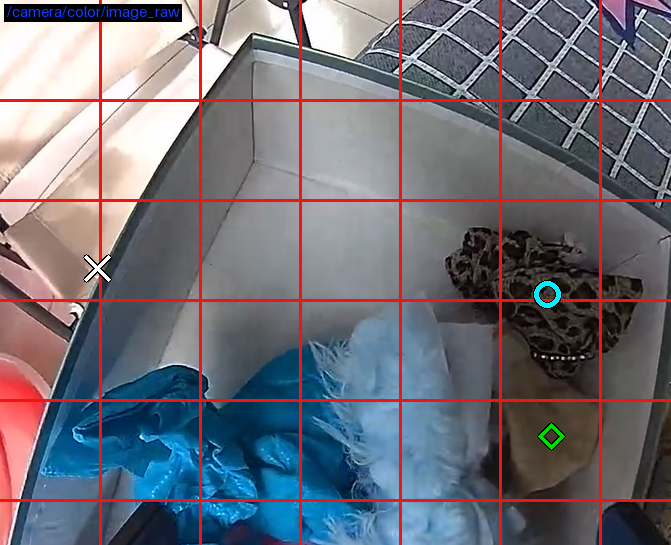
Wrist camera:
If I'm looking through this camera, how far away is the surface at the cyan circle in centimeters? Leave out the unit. 18.3
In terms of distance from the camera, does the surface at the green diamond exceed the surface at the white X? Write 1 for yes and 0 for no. 0
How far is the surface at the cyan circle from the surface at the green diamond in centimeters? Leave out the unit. 6.1
